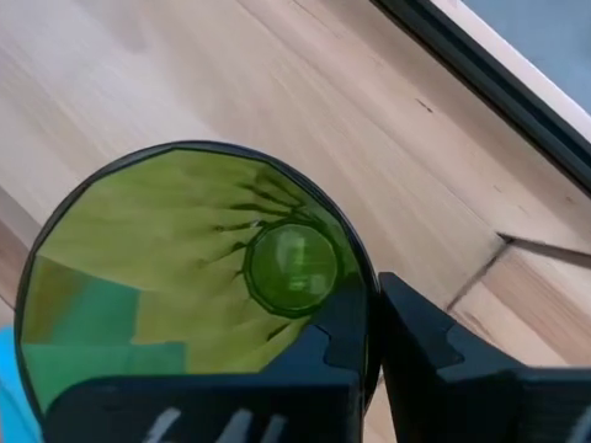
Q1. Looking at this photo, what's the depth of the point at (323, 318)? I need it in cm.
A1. Approximately 7.7 centimetres.

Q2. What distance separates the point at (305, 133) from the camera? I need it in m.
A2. About 0.271 metres from the camera.

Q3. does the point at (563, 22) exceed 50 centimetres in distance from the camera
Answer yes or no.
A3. yes

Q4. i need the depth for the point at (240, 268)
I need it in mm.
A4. About 134 millimetres.

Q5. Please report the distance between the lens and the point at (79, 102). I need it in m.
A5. Its depth is about 0.283 metres.

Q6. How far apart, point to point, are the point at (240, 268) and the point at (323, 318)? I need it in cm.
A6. Just about 6.2 centimetres.

